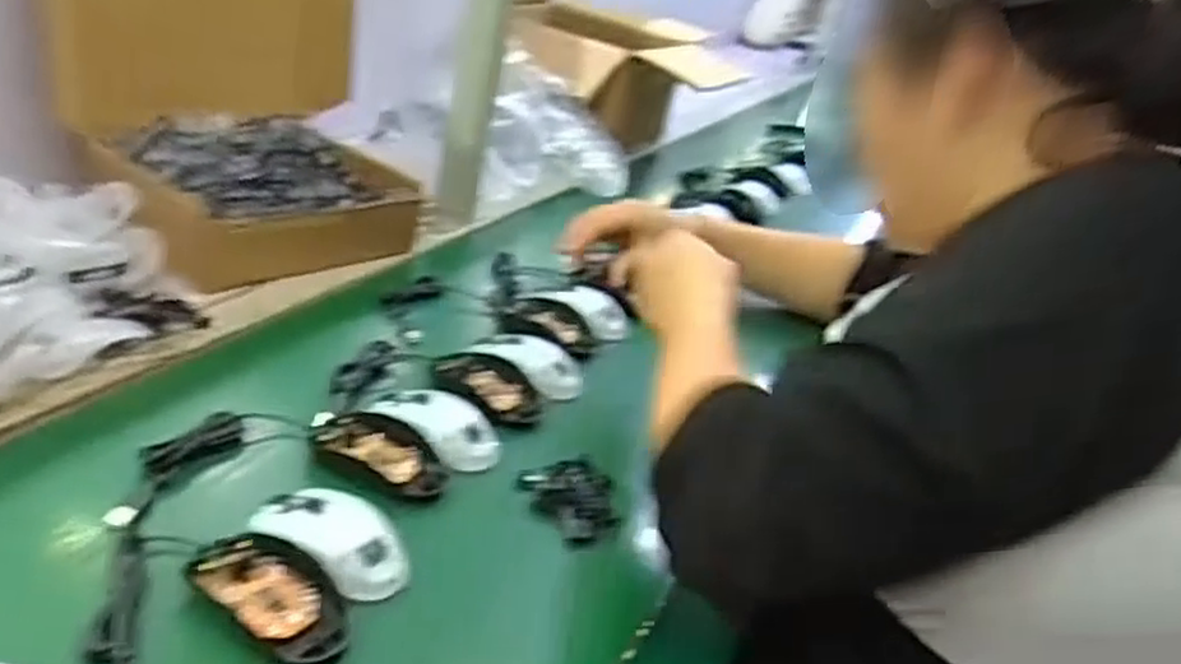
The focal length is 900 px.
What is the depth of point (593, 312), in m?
0.89
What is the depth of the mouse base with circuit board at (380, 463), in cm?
63.9
